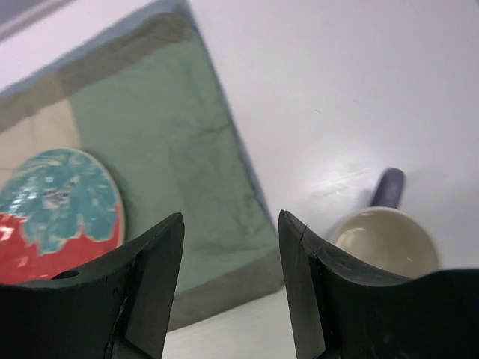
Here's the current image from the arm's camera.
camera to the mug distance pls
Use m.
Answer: 0.298 metres
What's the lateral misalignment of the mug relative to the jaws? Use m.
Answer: Right by 0.146 metres
